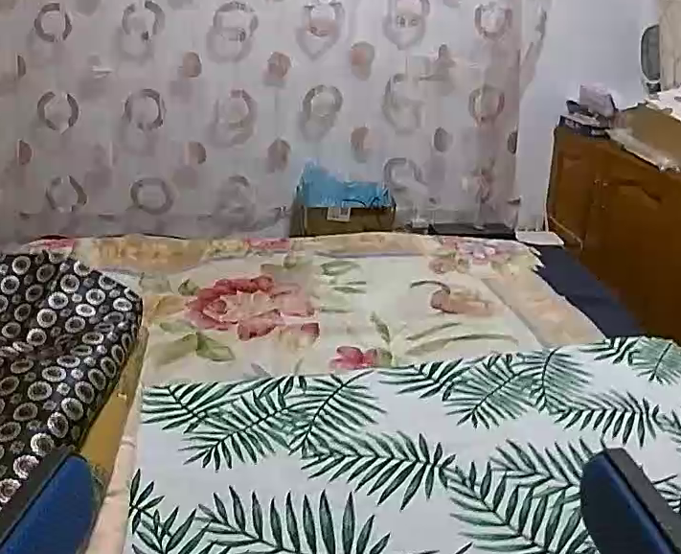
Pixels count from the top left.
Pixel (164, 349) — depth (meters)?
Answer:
1.036
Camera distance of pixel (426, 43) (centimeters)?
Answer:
216.4
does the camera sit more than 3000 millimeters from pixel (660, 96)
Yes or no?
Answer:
No
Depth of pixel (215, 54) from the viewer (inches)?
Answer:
79.9
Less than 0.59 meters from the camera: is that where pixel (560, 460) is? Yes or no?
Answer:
Yes
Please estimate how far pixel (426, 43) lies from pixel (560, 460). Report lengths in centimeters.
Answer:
204.4
